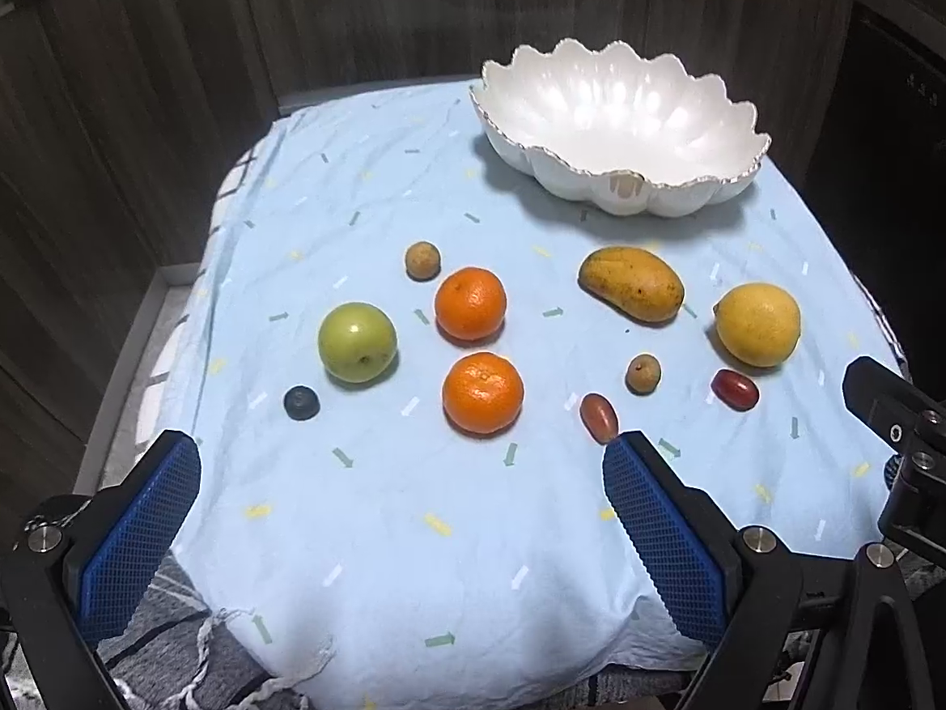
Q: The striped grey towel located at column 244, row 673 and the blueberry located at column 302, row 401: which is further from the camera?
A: the blueberry
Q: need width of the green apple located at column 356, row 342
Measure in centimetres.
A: 4.7 centimetres
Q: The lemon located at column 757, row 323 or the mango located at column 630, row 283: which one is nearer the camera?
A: the lemon
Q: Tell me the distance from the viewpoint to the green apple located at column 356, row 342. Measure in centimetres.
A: 28.5 centimetres
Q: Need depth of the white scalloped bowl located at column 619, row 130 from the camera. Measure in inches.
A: 18.7 inches
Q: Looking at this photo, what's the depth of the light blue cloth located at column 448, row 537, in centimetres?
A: 23.4 centimetres
